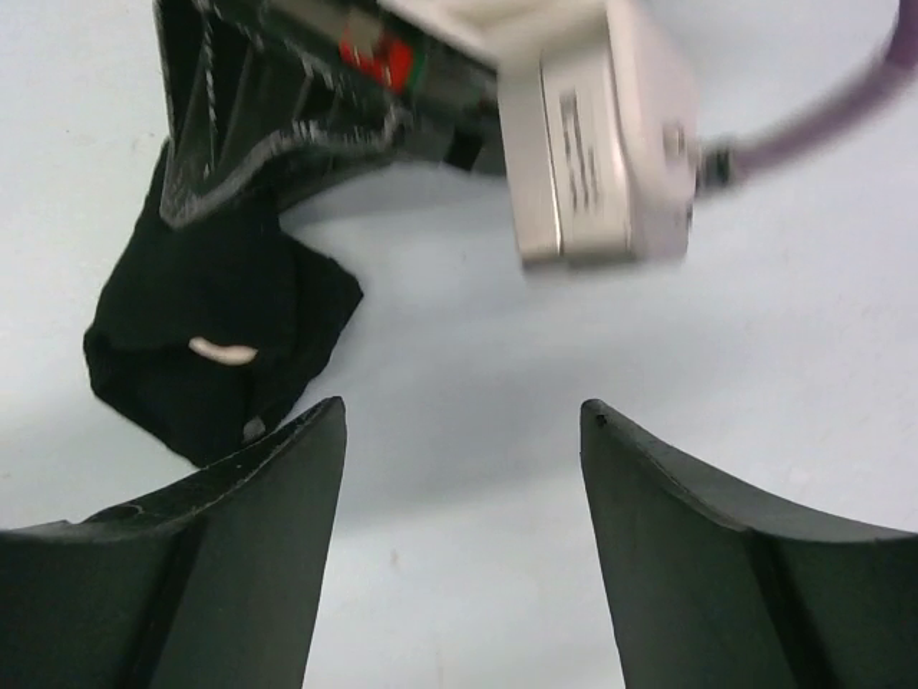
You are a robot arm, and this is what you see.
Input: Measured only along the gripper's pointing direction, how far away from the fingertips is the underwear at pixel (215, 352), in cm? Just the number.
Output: 3.8
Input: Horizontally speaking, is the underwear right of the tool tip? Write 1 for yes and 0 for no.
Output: 0
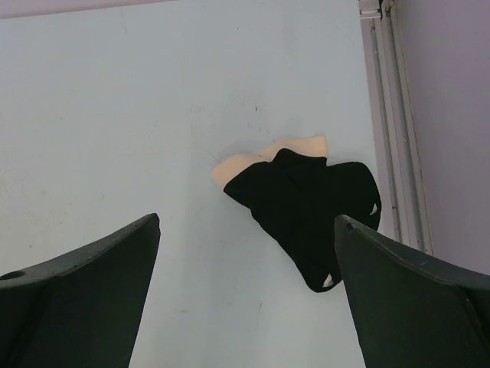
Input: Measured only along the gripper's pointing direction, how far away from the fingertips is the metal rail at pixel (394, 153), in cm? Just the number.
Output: 22.1
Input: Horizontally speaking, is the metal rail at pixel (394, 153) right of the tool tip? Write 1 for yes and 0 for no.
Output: 1
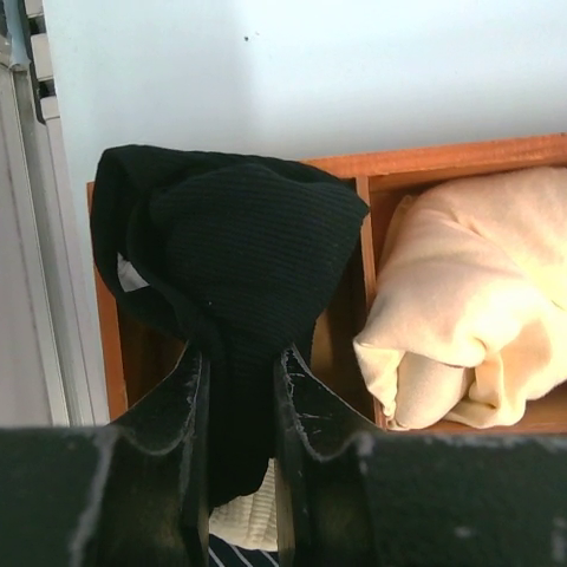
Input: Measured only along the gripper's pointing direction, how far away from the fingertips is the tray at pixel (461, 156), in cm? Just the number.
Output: 3.6
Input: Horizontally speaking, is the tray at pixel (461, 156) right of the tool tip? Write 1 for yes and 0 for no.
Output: 1
